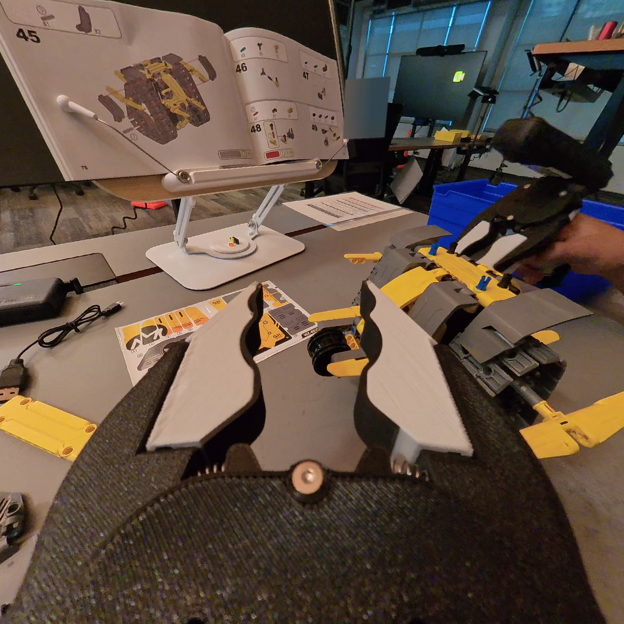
> How far does the camera sit from the point at column 134, row 217 (millimeters)? Tell me briefly.
About 2464 mm.
> Estimate how far from the lens the point at column 610, row 242 is. In millimeters, please. Tell me briefly.
Approximately 273 mm.
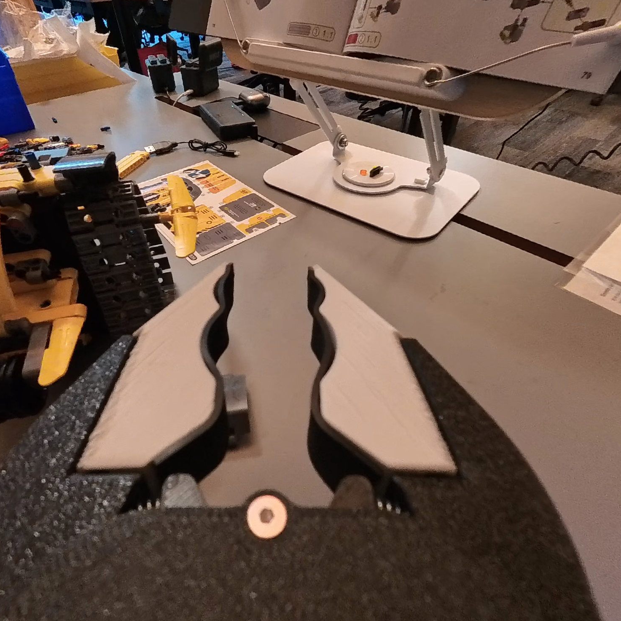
> How far does the camera sit from the point at column 220, row 121 (millimeters)? Tell me briefly.
About 502 mm.
> Estimate how far from the lens the point at column 616, row 293 is. In millimeters, please. Tell me briefly.
Approximately 302 mm.
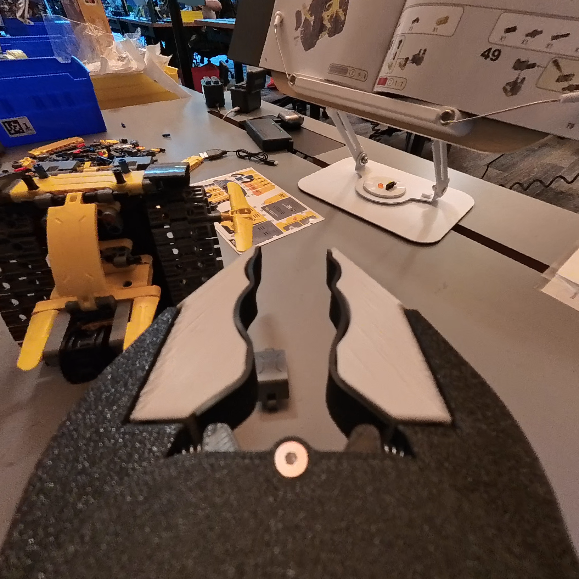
> How far does the camera sit from the point at column 543, row 157 (millimeters)? Tell me briefly.
About 2338 mm.
> Estimate how far from the lens the point at column 174, row 265 is. In millimeters, please. Tell me briefly.
Approximately 207 mm.
